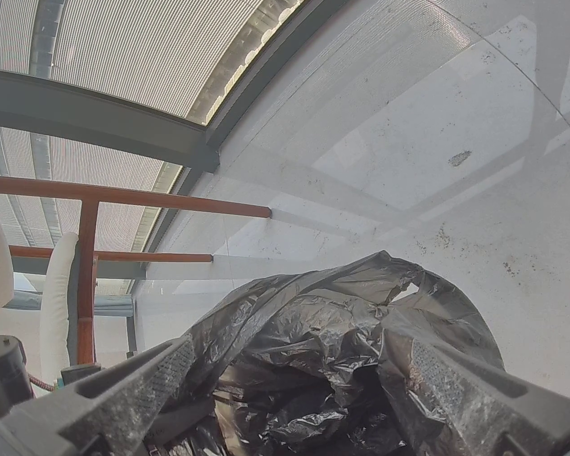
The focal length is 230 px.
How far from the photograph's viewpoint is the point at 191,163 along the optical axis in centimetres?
78.2

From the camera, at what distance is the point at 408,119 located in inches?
12.84

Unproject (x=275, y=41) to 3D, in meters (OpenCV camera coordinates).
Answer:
(-0.036, -0.539, 0.566)

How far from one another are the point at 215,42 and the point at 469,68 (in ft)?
2.169

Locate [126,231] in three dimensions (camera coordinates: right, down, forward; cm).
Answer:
(-95.5, 2.0, 126.3)

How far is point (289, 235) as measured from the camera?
1.676ft

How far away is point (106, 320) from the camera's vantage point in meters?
1.870

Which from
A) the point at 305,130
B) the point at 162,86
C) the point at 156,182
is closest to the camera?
the point at 305,130

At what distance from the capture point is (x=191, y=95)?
2.347 ft

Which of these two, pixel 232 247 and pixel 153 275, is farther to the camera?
pixel 153 275

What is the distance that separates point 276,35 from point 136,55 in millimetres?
424

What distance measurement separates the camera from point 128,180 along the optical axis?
0.948m

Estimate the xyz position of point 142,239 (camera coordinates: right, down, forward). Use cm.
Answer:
(-92.3, 7.6, 139.2)

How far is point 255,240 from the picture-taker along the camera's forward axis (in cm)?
60.8

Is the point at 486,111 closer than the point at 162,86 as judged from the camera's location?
Yes

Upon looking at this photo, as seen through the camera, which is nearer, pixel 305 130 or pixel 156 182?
pixel 305 130

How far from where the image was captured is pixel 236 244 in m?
0.679

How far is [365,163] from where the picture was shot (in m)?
0.383

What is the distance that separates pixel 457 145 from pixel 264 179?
448 mm

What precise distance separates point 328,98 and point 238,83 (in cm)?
39.0

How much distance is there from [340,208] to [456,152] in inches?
8.44

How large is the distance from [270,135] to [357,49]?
305mm

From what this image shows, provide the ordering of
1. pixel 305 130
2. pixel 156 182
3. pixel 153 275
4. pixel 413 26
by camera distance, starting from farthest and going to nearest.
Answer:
pixel 153 275
pixel 156 182
pixel 305 130
pixel 413 26
